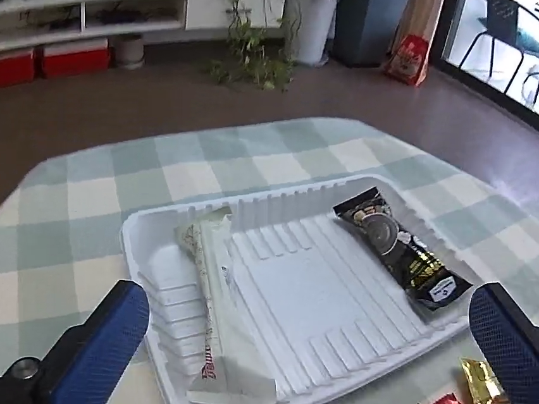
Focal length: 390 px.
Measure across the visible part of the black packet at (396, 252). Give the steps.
True span ~ 3.9 cm
Edges: (384, 265), (414, 235)
Span in the image = sqrt((414 - 384)**2 + (265 - 235)**2) = 42 px
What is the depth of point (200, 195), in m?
0.390
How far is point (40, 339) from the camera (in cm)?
22.1
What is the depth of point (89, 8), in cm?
156.0
